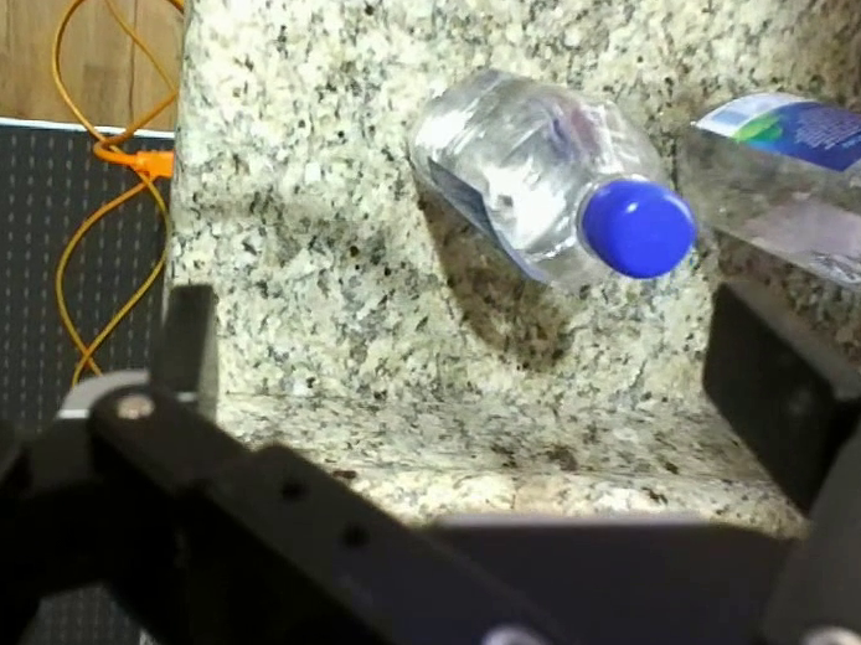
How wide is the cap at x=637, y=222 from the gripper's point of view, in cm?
~3.4 centimetres
